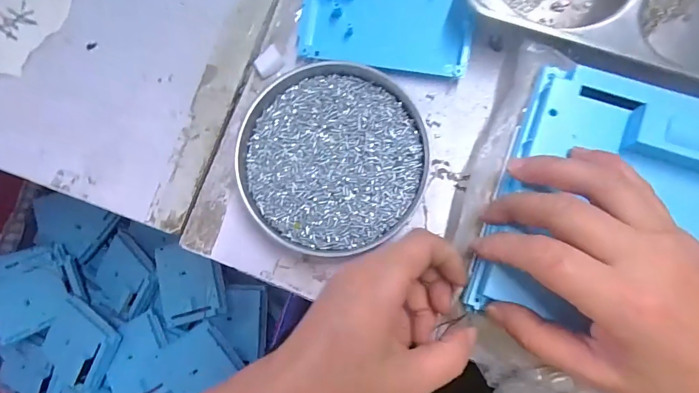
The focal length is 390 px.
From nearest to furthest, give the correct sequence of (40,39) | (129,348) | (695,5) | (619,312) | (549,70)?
(619,312), (549,70), (695,5), (40,39), (129,348)

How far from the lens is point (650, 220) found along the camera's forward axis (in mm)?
183

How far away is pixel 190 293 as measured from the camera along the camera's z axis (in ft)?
2.484

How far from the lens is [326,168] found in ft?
0.952

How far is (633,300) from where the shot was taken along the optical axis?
164 mm

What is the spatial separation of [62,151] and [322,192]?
0.212 m

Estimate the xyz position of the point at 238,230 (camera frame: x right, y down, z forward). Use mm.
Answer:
(-84, 26, 298)

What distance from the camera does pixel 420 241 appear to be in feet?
0.733

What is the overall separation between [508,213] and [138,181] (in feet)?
0.872

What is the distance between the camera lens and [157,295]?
0.792 meters

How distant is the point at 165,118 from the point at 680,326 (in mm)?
333

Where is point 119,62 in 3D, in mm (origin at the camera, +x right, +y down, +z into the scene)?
(-187, -108, 318)

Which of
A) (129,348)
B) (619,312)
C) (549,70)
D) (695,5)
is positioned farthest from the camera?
(129,348)

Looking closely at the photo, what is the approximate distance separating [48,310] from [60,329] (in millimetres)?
76

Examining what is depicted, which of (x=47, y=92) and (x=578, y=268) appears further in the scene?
(x=47, y=92)

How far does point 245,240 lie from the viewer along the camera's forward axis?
296mm

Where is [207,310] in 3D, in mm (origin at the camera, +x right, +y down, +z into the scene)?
(-268, 216, 742)

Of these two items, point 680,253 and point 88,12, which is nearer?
point 680,253

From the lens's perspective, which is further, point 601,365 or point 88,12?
point 88,12

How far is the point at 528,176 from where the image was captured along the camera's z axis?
8.54 inches

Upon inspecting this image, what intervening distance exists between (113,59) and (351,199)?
0.744ft

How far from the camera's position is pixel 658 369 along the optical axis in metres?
0.163

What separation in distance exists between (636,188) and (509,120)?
0.289ft
